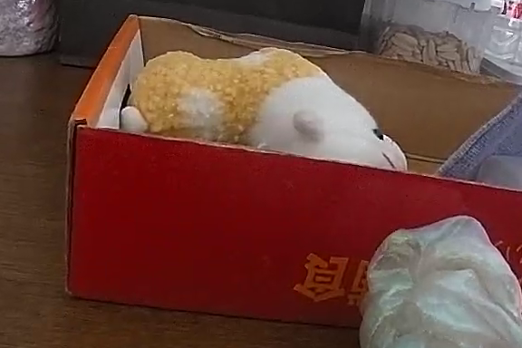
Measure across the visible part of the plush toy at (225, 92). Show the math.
Actual size ~ 11.3 cm
Endpoints: (135, 80), (369, 113)
Apparent size = sqrt((369 - 135)**2 + (113 - 80)**2) = 236 px
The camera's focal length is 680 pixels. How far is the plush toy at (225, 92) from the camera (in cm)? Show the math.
Distance from the camera = focal length * actual size / apparent size = 680 * 11.3 / 236 = 32.6 cm
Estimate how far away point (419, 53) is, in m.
0.559
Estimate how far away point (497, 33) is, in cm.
61.2
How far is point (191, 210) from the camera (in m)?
0.239
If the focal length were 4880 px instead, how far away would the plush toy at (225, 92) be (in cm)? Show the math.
Distance from the camera = focal length * actual size / apparent size = 4880 * 11.3 / 236 = 233.7 cm
